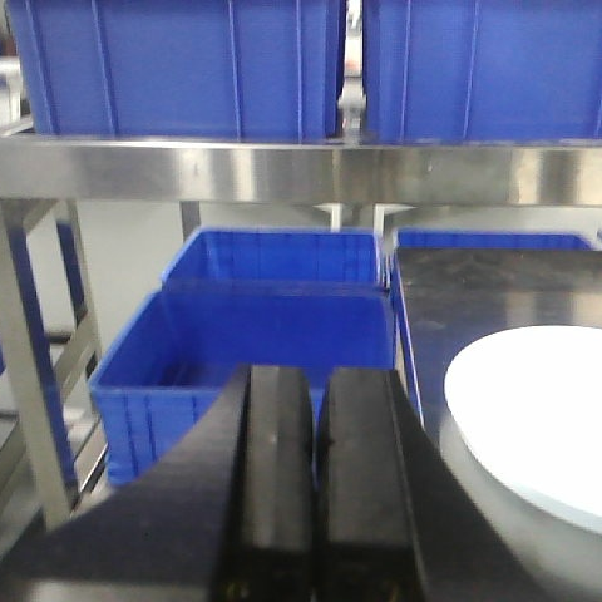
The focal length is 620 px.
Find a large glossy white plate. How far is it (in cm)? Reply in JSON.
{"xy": [590, 420], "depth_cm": 36.7}
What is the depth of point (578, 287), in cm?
54.3
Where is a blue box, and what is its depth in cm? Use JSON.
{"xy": [243, 69], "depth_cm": 65.5}
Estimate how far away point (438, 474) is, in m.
0.085
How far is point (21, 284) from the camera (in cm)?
69.6
